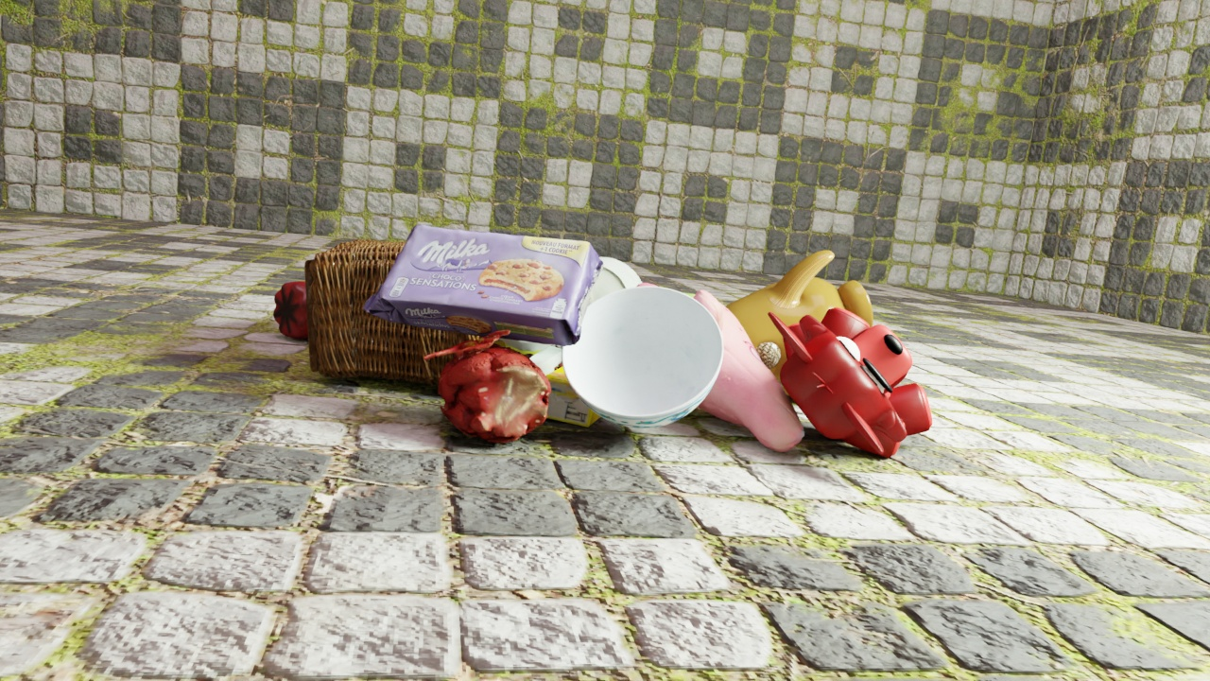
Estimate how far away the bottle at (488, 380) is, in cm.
75.5
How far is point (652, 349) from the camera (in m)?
0.76
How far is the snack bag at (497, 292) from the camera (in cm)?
79.4
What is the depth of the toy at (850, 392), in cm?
82.0
